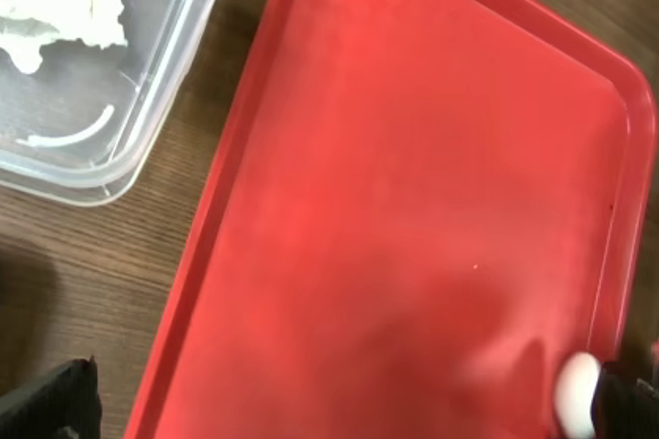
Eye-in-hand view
Does the red tray @ (409, 258) lie on the left-hand or right-hand side of the gripper?
right

Depth reading at the red tray @ (409, 258) in millimeters? Number only.
305

